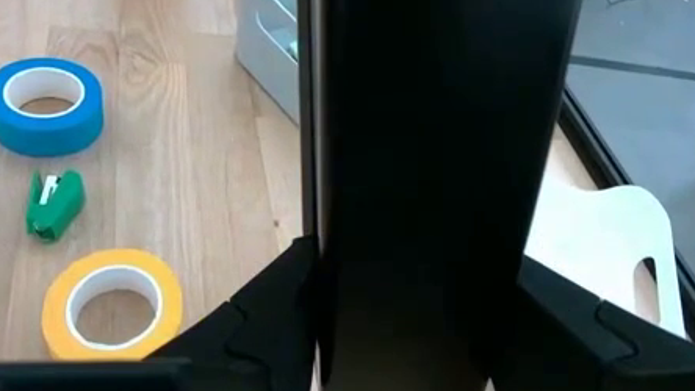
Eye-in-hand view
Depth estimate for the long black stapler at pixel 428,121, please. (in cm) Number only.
6.6
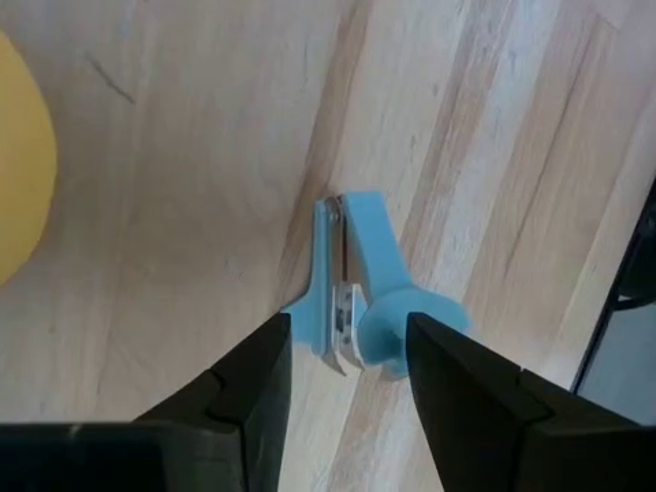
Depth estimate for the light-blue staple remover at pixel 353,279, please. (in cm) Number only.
12.4
